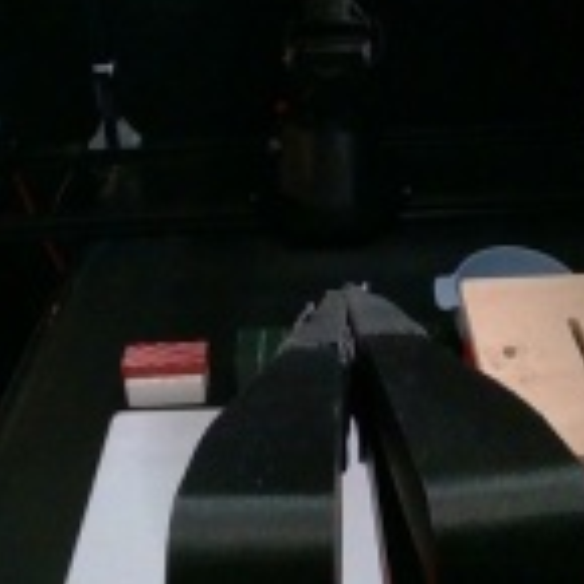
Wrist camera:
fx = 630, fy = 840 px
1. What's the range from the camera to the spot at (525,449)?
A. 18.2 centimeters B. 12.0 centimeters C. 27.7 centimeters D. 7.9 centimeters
D
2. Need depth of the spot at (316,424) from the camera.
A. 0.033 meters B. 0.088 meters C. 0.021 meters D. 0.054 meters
B
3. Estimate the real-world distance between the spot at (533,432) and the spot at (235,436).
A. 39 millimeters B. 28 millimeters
A
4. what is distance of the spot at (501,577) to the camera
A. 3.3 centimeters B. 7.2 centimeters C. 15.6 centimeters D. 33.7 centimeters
B
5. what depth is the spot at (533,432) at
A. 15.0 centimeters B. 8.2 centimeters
B
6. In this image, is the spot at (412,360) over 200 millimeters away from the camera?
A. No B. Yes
A
